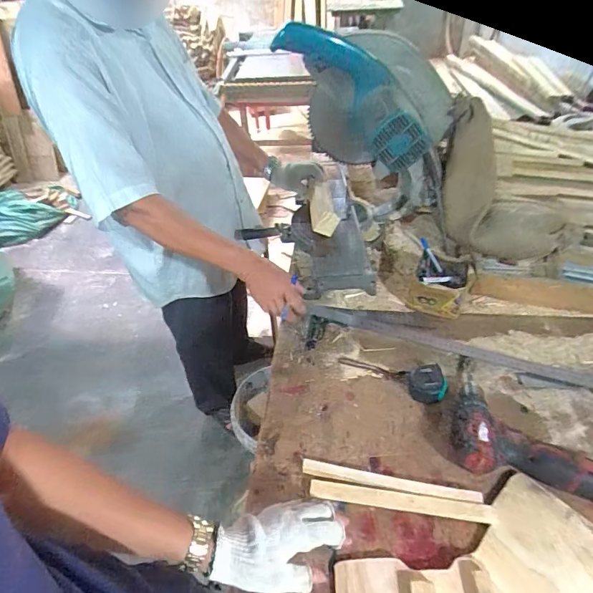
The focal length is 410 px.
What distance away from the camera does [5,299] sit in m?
1.883

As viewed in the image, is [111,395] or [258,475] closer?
[258,475]

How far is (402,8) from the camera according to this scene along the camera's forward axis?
216.7 cm

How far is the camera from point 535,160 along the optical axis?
3.061 ft

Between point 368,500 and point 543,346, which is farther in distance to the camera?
point 543,346

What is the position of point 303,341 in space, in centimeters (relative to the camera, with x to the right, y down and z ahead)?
(1.3, 8.9, 79.0)

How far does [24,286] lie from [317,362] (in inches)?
77.44

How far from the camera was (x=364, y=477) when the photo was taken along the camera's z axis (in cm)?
58.6

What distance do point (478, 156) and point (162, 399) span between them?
133.0cm

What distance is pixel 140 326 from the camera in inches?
72.00

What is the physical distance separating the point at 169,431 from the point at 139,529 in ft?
3.754

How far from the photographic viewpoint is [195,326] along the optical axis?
1212 mm

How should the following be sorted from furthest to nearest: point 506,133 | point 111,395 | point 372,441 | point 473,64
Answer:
point 473,64
point 111,395
point 506,133
point 372,441

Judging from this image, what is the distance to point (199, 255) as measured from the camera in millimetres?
792

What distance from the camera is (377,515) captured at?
22.07 inches

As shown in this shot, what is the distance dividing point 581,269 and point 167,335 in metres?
1.482

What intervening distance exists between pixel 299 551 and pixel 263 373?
2.696 ft

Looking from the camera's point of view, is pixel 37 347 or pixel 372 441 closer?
pixel 372 441

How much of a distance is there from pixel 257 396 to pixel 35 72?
97.0 cm

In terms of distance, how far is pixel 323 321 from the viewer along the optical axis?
0.809 metres

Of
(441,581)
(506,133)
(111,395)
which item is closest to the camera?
(441,581)

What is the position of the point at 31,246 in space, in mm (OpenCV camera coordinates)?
(-1521, -290, 2329)

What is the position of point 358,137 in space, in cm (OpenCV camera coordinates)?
(12.0, -30.8, 78.6)
